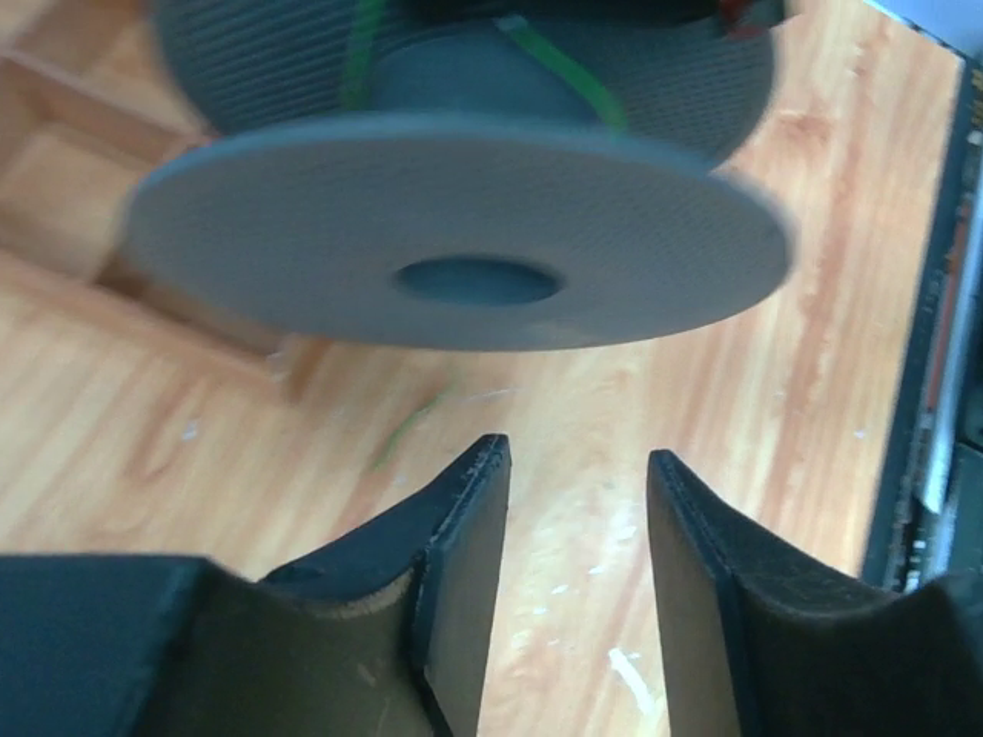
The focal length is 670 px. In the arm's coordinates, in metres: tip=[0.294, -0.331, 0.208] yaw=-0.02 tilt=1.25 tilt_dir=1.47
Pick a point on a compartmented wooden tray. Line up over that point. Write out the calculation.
Compartmented wooden tray: at (54, 115)
Going straight down, the gripper lands at: (485, 549)
Gap right in the image ≈ -0.230 m
Gap up in the image ≈ 0.194 m
Image right, in the arm's axes = (cos(yaw), sin(yaw)) = (cos(-0.02), sin(-0.02)) = (1.000, -0.020)
Image up, in the arm's axes = (-sin(yaw), cos(yaw)) = (0.020, 1.000)
Move = gap right · image right + gap up · image up = -0.230 · (1.000, -0.020) + 0.194 · (0.020, 1.000) = (-0.226, 0.199) m
Goal = tip + move = (0.294, -0.331) + (-0.226, 0.199) = (0.068, -0.132) m
Distance to move = √((-0.226)² + 0.199²) = 0.301 m
Lined up already (within 0.02 m)? 0.301 ≥ 0.02, so no
